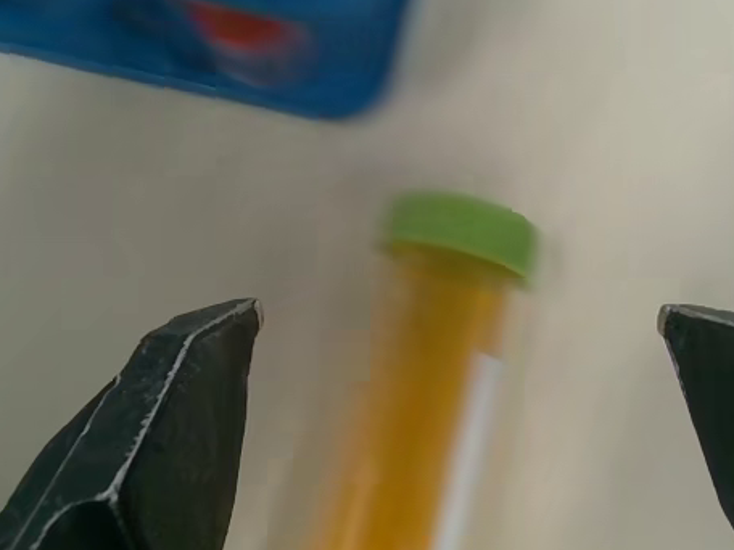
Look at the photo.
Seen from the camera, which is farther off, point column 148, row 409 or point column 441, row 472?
point column 441, row 472
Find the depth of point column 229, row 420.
~8.6 centimeters
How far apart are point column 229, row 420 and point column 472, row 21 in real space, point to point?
~13.2 centimeters
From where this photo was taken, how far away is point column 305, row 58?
~15.6 centimeters
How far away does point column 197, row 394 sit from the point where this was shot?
~7.5 centimeters
